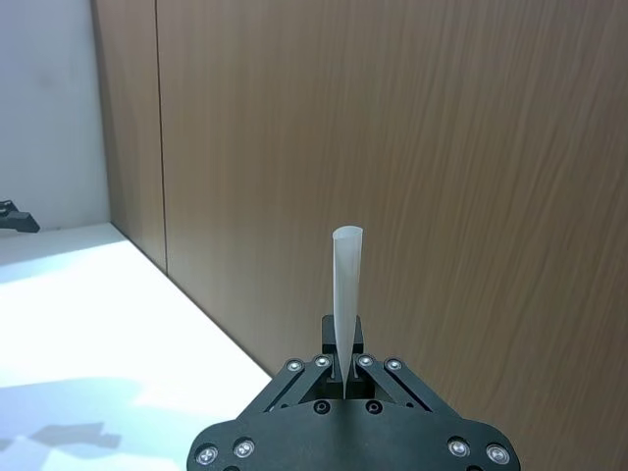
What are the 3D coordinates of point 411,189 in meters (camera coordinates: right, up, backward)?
(0.079, 0.038, -0.319)

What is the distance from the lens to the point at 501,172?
263 mm

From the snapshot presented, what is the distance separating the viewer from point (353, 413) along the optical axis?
11.2cm

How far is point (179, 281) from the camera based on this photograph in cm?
74.1

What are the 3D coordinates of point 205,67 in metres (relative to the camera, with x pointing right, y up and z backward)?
(-0.152, 0.232, -0.527)

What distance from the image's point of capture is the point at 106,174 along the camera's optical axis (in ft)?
3.202

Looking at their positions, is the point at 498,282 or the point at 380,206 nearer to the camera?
the point at 498,282

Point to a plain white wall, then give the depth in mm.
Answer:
(49,109), 849 mm

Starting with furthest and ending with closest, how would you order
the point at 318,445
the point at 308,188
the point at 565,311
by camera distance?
the point at 308,188 → the point at 565,311 → the point at 318,445

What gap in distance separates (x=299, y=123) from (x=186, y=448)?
14.89 inches

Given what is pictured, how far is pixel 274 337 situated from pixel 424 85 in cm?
36.8

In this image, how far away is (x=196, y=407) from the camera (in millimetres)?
480

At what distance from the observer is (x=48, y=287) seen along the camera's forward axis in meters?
0.705

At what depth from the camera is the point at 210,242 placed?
614 millimetres

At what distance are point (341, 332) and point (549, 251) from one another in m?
0.182

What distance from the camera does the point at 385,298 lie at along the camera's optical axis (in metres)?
0.364

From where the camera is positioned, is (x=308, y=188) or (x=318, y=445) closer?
(x=318, y=445)

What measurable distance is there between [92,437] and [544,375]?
1.500 ft
